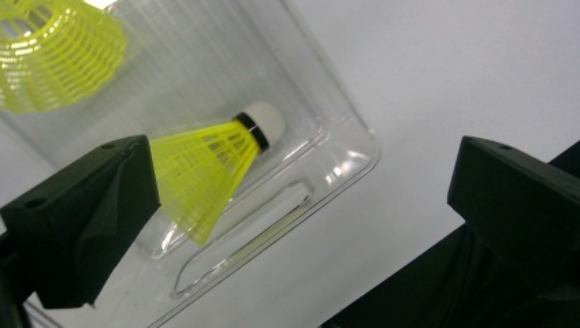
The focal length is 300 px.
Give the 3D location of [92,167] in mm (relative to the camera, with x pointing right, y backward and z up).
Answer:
(-45, -67, -1)

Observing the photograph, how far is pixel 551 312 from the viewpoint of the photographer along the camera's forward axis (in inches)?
10.99

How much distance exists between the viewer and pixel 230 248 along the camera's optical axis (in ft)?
0.68

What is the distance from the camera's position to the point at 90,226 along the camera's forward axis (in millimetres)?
62

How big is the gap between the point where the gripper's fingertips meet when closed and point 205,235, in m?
0.08

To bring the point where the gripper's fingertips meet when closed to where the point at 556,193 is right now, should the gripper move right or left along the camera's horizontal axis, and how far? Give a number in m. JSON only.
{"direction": "right", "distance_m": 0.049}

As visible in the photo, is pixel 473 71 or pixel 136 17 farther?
pixel 473 71

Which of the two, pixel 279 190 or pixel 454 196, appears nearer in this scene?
pixel 454 196

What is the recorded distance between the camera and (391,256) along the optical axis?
23.3 cm

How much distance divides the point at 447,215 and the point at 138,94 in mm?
235

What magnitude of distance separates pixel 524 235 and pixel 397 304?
20.9cm

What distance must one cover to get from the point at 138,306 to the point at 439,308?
243mm

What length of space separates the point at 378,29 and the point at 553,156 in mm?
180

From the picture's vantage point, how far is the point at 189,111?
18.0 cm

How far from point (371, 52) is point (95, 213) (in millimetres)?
178

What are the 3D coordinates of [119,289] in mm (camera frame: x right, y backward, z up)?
(-117, -202, -85)

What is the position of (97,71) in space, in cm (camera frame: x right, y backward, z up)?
(-10.5, -16.1, 5.1)

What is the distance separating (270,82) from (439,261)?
0.20m

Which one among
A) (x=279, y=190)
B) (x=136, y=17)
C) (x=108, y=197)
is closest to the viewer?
(x=108, y=197)

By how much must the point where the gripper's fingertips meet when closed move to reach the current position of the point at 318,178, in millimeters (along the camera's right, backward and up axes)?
(14, -98, -14)

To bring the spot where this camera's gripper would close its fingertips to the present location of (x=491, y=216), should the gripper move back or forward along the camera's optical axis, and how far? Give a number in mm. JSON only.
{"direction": "back", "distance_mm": 32}

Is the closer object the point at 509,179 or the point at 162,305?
the point at 509,179

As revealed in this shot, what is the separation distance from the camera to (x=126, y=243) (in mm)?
76

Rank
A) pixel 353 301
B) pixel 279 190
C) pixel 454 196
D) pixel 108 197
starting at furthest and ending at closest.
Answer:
1. pixel 353 301
2. pixel 279 190
3. pixel 454 196
4. pixel 108 197

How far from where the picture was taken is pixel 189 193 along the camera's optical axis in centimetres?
14.8

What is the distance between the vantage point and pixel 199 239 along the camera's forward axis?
0.15m

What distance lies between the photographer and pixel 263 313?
8.92 inches
